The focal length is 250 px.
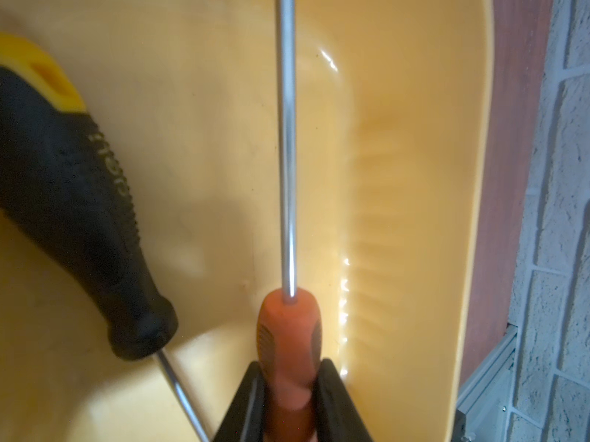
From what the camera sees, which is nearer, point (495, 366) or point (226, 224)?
point (226, 224)

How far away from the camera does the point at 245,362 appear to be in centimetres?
12.3

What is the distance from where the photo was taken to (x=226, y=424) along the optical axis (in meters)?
0.061

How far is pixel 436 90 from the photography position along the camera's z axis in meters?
0.104

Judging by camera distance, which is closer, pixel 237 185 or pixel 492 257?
pixel 237 185

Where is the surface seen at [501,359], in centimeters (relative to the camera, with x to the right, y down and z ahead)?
(33.7, 21.2, 40.2)

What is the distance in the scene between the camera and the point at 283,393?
0.234 ft

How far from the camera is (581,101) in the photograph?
0.326 meters

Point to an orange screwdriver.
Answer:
[288,332]

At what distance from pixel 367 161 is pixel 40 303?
0.145 meters

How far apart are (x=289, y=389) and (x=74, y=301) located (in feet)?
0.254

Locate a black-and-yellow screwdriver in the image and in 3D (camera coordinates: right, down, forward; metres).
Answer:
(58, 191), at (-0.057, -0.007, 0.059)

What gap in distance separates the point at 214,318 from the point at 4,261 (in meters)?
0.070

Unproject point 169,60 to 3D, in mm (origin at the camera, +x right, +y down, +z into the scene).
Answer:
(-45, -53, 89)

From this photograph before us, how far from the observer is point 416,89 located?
0.109 m

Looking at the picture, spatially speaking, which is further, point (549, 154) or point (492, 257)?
point (549, 154)

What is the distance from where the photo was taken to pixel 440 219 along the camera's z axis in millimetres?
114

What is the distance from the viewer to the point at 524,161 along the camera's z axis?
323mm

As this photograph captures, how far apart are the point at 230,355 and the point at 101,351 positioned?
5.2 centimetres
